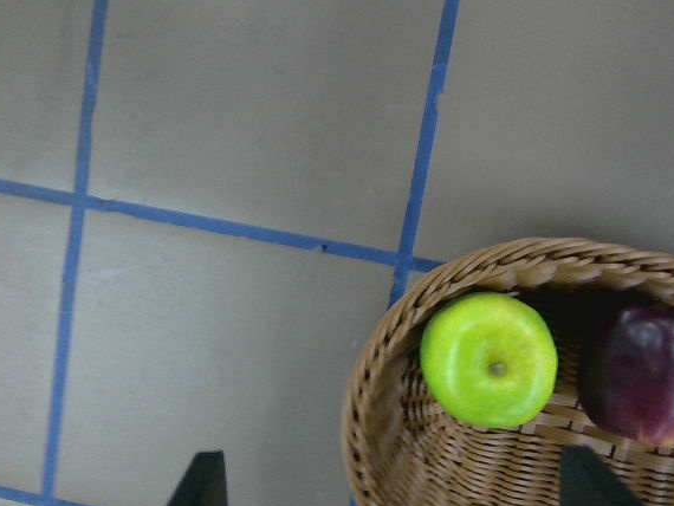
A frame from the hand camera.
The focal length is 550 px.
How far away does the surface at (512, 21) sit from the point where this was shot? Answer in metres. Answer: approximately 0.367 m
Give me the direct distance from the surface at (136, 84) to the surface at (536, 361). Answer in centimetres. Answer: approximately 32.2 cm
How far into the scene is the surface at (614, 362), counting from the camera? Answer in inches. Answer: approximately 12.5 in
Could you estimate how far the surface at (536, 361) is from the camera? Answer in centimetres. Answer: approximately 31.1 cm
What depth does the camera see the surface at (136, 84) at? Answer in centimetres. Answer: approximately 39.1 cm
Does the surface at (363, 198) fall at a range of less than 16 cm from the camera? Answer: nope
